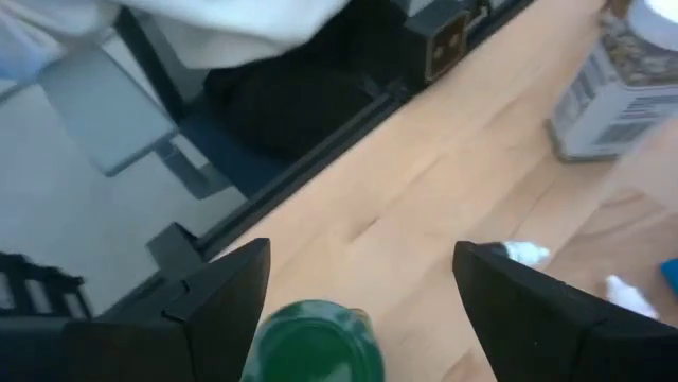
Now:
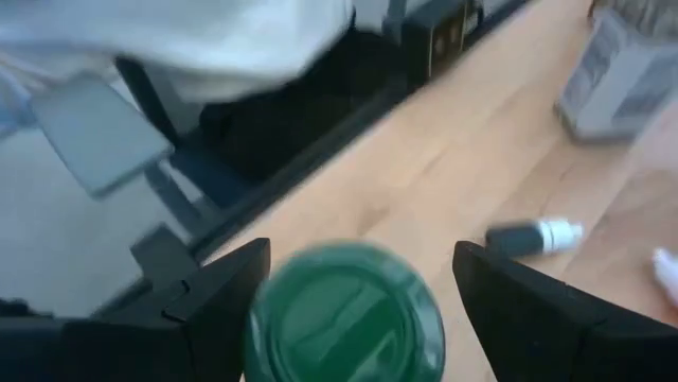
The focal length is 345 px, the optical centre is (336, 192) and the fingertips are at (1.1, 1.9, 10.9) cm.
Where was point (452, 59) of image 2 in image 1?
[454, 61]
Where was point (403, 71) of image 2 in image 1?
[403, 74]
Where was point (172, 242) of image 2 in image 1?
[183, 239]
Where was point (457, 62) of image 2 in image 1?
[460, 61]
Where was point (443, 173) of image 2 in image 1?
[432, 183]
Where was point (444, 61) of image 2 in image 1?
[444, 65]
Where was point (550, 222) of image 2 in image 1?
[519, 243]
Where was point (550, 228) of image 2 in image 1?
[518, 247]
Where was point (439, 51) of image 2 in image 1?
[438, 57]
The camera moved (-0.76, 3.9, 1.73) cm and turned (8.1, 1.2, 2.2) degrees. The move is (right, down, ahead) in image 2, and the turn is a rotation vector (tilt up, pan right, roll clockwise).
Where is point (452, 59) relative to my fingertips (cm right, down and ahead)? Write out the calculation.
Same point in image 1: (454, 61)
Lens distortion: small
Corrected for the turn = (454, 61) rotated by (-8.1, -1.2, -2.2) degrees = (437, 111)
Parallax in y = 111 - 59 = 52 px
Pixels from centre = 111 - 192 = -81 px
Depth = (focal length * move down - pixels from centre * move ahead) / parallax = (345 * 3.9 - (-81) * 1.73) / 52 = (1345.5 - (-140.13)) / 52 = 1485.63 / 52 = 28.6 cm
Right of the camera ~ 9.8 cm
Down from the camera ~ -11.1 cm
From the fingertips = (right, down, depth) - fingertips = (9.8, -11.1, 28.6) - (1.1, 1.9, 10.9) = (8.7, -13.0, 17.7) cm
Between the fingers? no
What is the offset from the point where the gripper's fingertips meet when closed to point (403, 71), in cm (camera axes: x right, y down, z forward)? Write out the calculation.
Same point in image 1: (403, 74)
Lens distortion: small
Corrected for the turn = (403, 74) rotated by (-8.1, -1.2, -2.2) degrees = (390, 124)
Parallax in y = 124 - 71 = 53 px
Pixels from centre = 124 - 192 = -68 px
Depth = (focal length * move down - pixels from centre * move ahead) / parallax = (345 * 3.9 - (-68) * 1.73) / 53 = (1345.5 - (-117.64)) / 53 = 1463.14 / 53 = 27.6 cm
Right of the camera = (x - centre x) * depth / focal length = (403 - 336) * 27.6 / 345 = 5.4 cm
Down from the camera = (y - centre y) * depth / focal length = (71 - 192) * 27.6 / 345 = -9.7 cm
From the fingertips = (right, down, depth) - fingertips = (5.4, -9.7, 27.6) - (1.1, 1.9, 10.9) = (4.3, -11.6, 16.7) cm
Between the fingers? no
